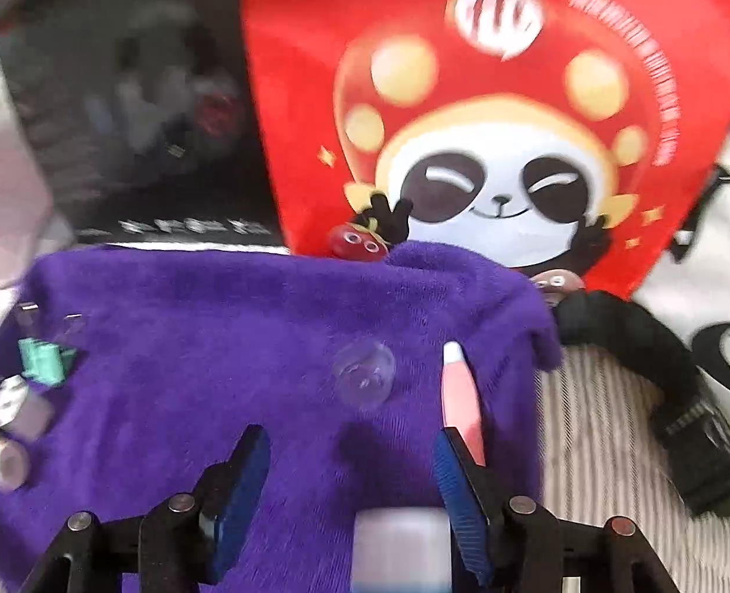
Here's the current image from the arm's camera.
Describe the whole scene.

A purple cloth is spread over a striped fabric surface, with a small clear round object, a pink item with a white tip and a white block on it. A green clip and some small pale objects sit at the left, and a black strap with a buckle lies at the right. Behind the cloth stand a glossy black item and red packaging with a cartoon panda, while two gripper fingers with blue pads reach in from the bottom.

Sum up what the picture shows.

The picture shows a robot gripper over a purple cloth holding a few small objects, with red panda-printed packaging behind it.

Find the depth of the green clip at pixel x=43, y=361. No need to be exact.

Approx. 0.16 m.

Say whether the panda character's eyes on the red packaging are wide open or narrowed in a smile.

The panda's eyes are narrowed into smiling curves.

